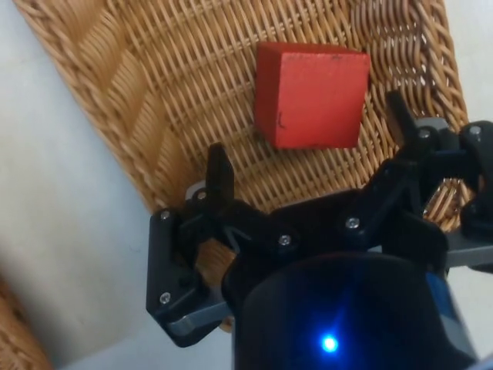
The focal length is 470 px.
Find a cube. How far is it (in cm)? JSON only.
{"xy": [311, 93], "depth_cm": 24.7}
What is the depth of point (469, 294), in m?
0.42
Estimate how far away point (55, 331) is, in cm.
35.5
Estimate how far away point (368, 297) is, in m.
0.11
